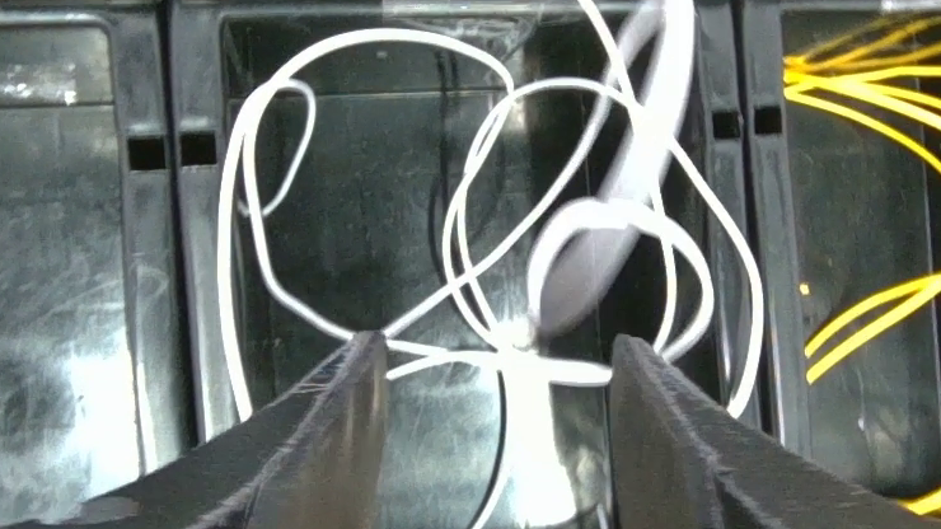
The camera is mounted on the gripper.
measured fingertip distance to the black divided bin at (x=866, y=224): 179 millimeters
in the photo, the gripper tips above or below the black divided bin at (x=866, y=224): below
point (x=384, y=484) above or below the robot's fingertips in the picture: below
